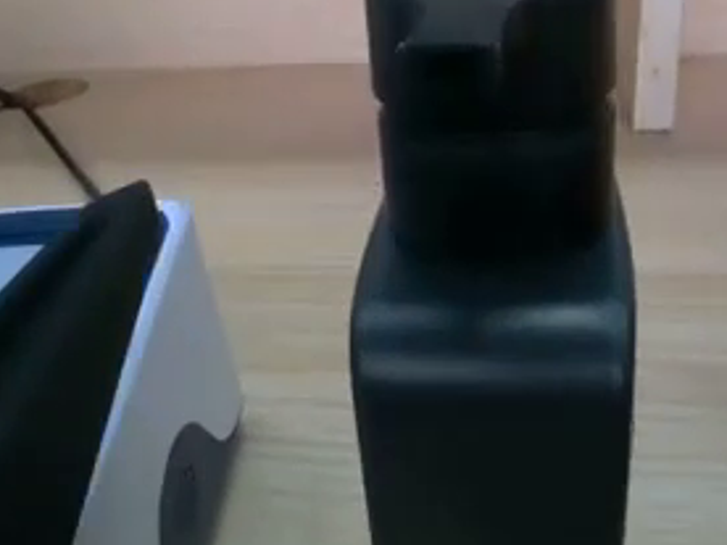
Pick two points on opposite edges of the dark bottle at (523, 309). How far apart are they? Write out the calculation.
True span ≈ 3.1 cm
Edge pixels: (354, 309), (633, 309)
Span in the image = 633 - 354 = 279 px
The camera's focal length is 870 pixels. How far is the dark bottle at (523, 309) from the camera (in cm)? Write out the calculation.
Distance = focal length * true span / span in the image = 870 * 3.1 / 279 = 9.7 cm
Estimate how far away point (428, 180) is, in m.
0.090
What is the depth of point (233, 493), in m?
0.223
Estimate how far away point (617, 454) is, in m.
0.093
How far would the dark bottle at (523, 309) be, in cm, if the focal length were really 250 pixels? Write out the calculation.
Distance = focal length * true span / span in the image = 250 * 3.1 / 279 = 2.8 cm
